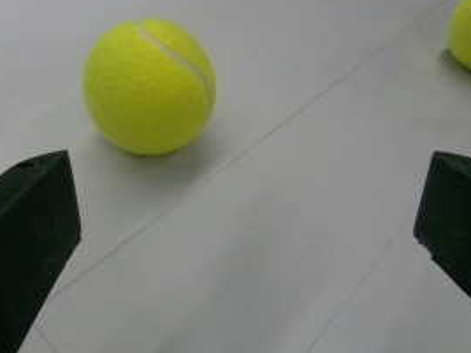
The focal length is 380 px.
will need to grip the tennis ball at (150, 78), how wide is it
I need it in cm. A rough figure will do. about 6 cm
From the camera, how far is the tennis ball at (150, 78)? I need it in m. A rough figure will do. about 0.17 m
